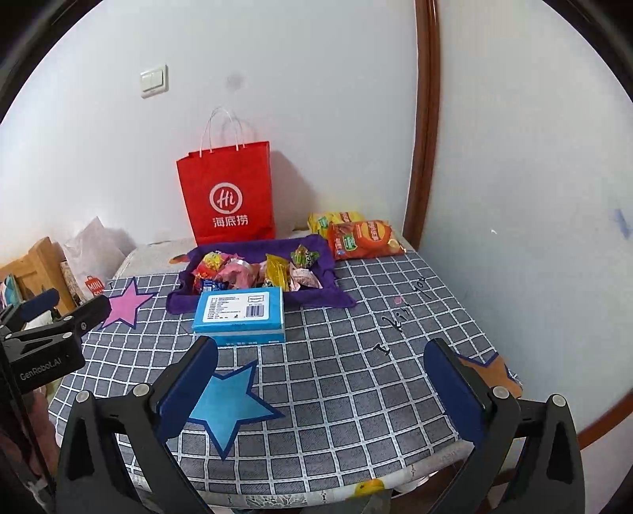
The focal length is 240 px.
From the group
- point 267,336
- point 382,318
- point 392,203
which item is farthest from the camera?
point 392,203

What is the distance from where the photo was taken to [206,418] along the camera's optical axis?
0.28 meters

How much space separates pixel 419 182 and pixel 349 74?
16.14 inches

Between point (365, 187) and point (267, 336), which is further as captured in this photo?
point (365, 187)

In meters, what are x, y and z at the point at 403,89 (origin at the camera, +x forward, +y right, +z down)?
(0.564, 0.251, -0.547)

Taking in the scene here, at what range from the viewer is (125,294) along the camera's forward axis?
47.2 centimetres

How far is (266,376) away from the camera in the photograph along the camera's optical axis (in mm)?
347

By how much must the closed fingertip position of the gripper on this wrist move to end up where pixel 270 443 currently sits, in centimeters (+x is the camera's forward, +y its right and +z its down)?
(13.0, -7.0, 19.7)

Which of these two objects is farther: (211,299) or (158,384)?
(211,299)

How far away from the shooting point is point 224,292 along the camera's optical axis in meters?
0.42

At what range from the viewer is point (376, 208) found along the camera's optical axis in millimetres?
795

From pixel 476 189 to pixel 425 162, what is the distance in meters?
0.23

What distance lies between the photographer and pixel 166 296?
1.584ft

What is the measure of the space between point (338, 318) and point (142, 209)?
687 mm

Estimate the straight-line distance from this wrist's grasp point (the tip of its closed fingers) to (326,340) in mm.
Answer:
294

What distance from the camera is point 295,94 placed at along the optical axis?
0.54 m

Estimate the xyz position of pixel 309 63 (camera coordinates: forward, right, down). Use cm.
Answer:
(48.4, -3.1, -55.5)

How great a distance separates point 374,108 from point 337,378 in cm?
70.1

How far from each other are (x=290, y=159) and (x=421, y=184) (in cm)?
42.6

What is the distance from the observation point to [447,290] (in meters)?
0.51

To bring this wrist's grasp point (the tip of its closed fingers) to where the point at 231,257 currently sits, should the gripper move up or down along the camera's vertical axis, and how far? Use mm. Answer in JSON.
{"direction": "up", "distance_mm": 62}

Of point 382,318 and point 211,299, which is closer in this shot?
point 211,299

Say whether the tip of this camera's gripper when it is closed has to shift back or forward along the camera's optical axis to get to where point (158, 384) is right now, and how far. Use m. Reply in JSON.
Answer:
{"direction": "back", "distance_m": 0.062}

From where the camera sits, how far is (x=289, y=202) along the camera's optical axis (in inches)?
28.48

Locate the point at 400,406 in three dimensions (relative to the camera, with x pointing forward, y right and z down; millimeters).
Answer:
(299, 115, 200)

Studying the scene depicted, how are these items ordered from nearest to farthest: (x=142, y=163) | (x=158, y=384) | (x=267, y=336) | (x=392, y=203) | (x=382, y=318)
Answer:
(x=158, y=384)
(x=267, y=336)
(x=382, y=318)
(x=142, y=163)
(x=392, y=203)

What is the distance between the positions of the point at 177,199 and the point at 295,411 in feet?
2.17
